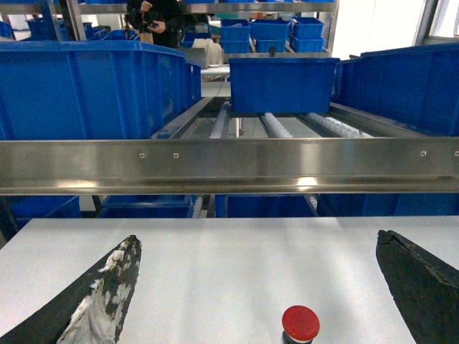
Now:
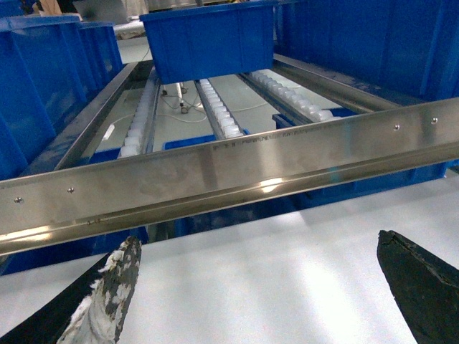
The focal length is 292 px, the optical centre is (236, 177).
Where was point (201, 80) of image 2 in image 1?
[266, 113]
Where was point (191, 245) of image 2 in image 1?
[243, 224]
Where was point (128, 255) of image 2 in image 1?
on the gripper
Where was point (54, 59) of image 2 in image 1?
[170, 78]
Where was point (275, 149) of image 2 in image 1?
[319, 152]
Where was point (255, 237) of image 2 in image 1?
[296, 228]
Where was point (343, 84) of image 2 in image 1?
[386, 123]
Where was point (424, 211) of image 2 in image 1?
[447, 235]
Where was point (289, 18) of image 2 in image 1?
[347, 75]
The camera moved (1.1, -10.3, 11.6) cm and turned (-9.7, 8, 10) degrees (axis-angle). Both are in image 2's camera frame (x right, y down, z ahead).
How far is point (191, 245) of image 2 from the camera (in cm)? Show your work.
Same point in image 1: (243, 224)
Lens distortion: small
Without the rotation = (243, 224) rotated by (9.7, -8, -10) degrees = (206, 176)
Parallax in y = 176 - 245 = -69 px
Pixels from centre = 176 - 177 = -1 px
Depth = (focal length * move down - pixels from centre * move ahead) / parallax = (292 * (-10.3) - (-1) * 11.6) / (-69) = (-3007.6 - (-11.6)) / (-69) = -2996 / (-69) = 43.4 cm
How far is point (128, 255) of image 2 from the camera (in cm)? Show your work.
Same point in image 1: it moves with the camera, so can't triangulate
Depth by eye ≈ 8.8 cm
